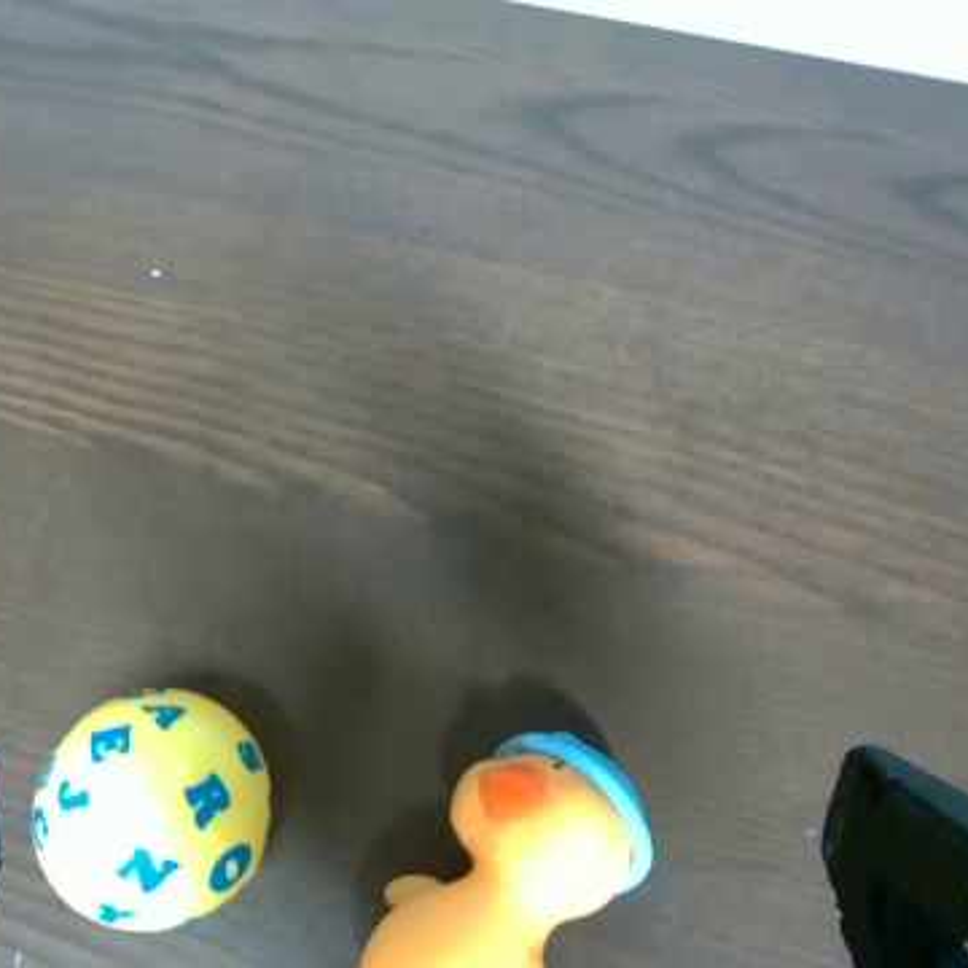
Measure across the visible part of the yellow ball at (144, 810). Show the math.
Actual size ≈ 6.2 cm
Endpoints: (36, 810), (270, 810)
Size in the image = 270 − 36 = 234 px
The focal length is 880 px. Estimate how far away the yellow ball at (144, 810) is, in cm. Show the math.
Distance = focal length × actual size ÷ size in the image = 880 × 6.2 ÷ 234 = 23.3 cm
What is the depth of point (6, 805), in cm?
28.4
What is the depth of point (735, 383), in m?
0.382
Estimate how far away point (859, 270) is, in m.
0.418
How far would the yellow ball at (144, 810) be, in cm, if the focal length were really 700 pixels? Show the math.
Distance = focal length × actual size ÷ size in the image = 700 × 6.2 ÷ 234 = 18.5 cm
